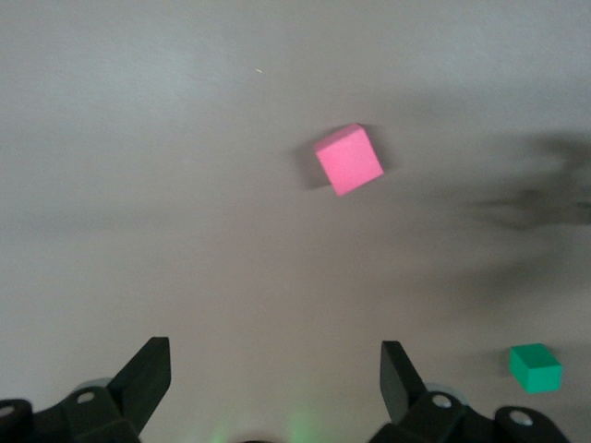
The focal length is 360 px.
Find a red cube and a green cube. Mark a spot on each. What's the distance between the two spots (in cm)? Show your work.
Red cube: at (348, 159), depth: about 41.1 cm
Green cube: at (535, 365), depth: about 54.4 cm
Difference in the image plane: about 42.2 cm
Depth difference = 54.4 - 41.1 = 13.3 cm
Total distance = sqrt(difference in the image plane^2 + depth difference^2) = sqrt(42.2^2 + 13.3^2) = 44.2 cm
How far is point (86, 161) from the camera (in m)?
0.47
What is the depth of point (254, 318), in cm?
56.0
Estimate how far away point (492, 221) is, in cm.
50.1
